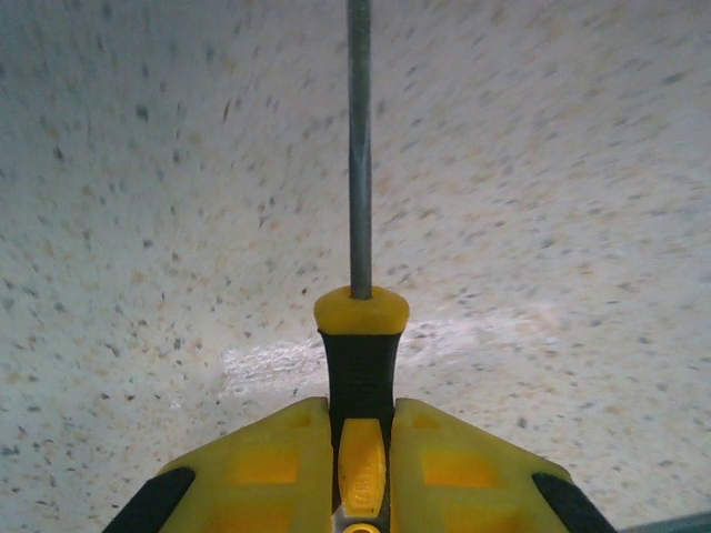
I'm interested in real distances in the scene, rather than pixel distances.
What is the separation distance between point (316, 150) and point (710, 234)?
0.505 feet

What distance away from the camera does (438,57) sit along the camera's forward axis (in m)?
0.137

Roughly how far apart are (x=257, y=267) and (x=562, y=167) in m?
0.111

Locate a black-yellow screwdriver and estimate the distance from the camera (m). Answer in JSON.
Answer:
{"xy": [358, 355], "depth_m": 0.081}

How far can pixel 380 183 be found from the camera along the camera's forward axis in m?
0.144

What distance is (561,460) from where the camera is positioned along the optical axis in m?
0.179

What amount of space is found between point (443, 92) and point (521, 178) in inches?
1.58

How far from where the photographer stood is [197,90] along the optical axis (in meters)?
0.130

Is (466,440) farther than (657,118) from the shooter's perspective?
No

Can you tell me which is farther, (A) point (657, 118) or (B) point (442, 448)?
(A) point (657, 118)

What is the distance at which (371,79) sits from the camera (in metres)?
0.131

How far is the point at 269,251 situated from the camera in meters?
0.143

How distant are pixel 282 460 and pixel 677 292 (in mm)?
171

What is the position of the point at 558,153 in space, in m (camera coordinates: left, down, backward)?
(-0.071, -0.039, -0.150)

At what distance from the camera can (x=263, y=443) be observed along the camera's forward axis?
0.071 meters

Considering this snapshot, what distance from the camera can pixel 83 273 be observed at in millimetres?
137

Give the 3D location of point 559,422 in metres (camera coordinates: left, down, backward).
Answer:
(-0.083, 0.064, -0.174)

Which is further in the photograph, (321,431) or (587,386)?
(587,386)
